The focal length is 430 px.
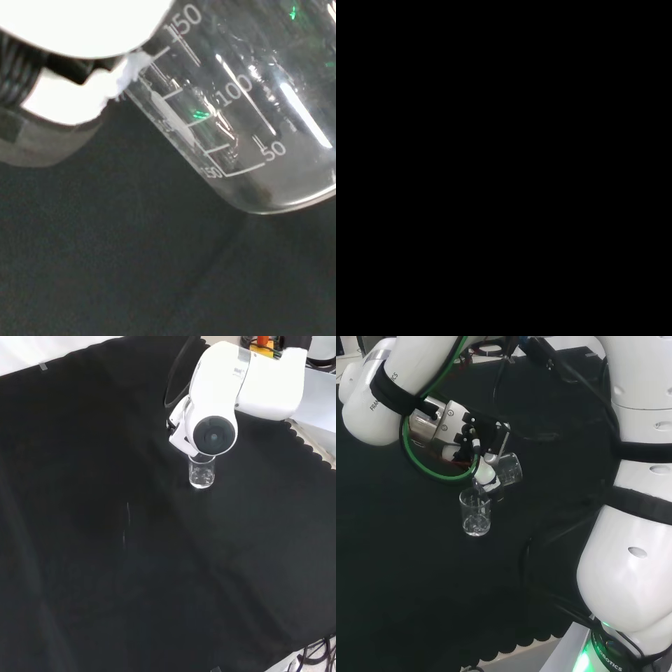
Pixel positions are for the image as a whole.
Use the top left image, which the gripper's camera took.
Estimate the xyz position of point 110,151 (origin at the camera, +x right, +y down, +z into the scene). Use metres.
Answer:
(-0.035, -0.011, 0.262)

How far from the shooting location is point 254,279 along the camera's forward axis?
1.087 feet

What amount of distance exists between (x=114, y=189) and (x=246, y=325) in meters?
0.156

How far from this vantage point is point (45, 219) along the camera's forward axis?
0.809ft

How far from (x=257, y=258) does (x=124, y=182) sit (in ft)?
0.427

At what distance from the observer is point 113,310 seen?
27.1 centimetres

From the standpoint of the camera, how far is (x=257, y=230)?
327 millimetres

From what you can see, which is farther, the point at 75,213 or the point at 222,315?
the point at 222,315

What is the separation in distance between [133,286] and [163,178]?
0.239ft

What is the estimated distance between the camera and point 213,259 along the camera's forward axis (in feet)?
1.023

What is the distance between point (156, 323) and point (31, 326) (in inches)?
3.28

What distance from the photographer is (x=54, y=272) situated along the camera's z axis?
25.1 cm

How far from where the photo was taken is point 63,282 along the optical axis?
0.832 ft

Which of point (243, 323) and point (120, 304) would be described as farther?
point (243, 323)

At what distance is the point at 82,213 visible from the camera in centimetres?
25.8

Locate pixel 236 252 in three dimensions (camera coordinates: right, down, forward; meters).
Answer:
(0.052, 0.064, 0.322)

